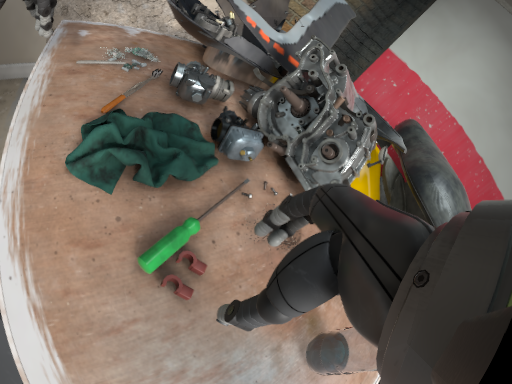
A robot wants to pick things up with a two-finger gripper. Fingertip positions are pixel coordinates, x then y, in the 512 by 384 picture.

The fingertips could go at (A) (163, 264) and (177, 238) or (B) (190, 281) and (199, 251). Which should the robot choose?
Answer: B

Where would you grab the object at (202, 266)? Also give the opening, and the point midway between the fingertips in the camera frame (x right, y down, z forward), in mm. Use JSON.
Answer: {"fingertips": [[186, 276], [198, 253]], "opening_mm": 29, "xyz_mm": [-65, 75, 215]}

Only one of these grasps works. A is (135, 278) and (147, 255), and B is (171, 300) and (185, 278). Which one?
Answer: B

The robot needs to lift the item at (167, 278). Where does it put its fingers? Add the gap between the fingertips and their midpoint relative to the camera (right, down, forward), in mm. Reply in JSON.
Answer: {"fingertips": [[167, 302], [184, 274]], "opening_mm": 35, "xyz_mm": [-76, 92, 191]}

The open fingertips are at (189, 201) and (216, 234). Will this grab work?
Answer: Yes

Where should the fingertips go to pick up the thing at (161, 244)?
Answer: [[197, 207], [212, 224]]

